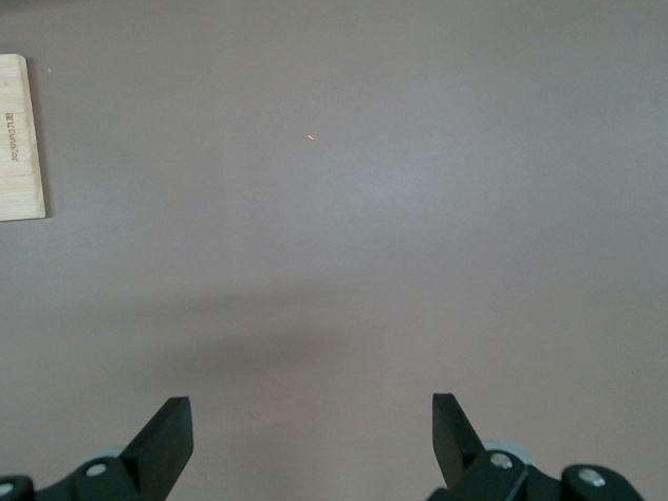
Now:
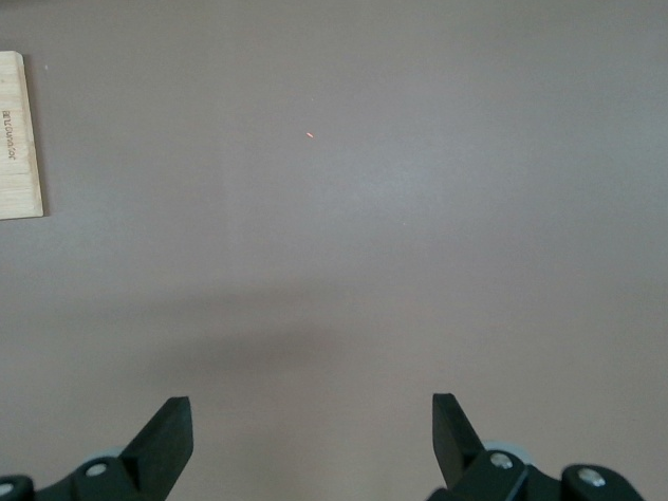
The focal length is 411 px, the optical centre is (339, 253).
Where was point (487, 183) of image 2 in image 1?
[486, 184]
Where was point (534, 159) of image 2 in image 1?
[532, 160]
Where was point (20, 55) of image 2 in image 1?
[23, 58]
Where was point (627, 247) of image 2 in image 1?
[625, 248]
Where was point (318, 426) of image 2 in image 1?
[318, 427]
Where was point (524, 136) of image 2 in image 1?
[523, 138]
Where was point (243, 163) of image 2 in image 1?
[244, 164]
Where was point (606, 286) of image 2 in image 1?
[604, 287]
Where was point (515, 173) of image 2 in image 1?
[514, 175]
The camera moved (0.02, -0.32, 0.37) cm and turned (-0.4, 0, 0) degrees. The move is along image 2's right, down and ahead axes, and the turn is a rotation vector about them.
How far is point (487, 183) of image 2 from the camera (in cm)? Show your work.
Same point in image 1: (486, 184)
Lens distortion: small
Corrected for the turn = (486, 184) rotated by (0.4, 0, 0) degrees = (486, 181)
Parallax in y = 181 - 183 = -2 px, too small to triangulate
Depth by eye ≈ 62.9 cm
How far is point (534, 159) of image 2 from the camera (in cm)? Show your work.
Same point in image 1: (532, 160)
Lens distortion: small
Corrected for the turn = (532, 160) rotated by (0.4, 0, 0) degrees = (532, 157)
Parallax in x = 532 - 534 = -2 px, too small to triangulate
Depth by eye ≈ 62.7 cm
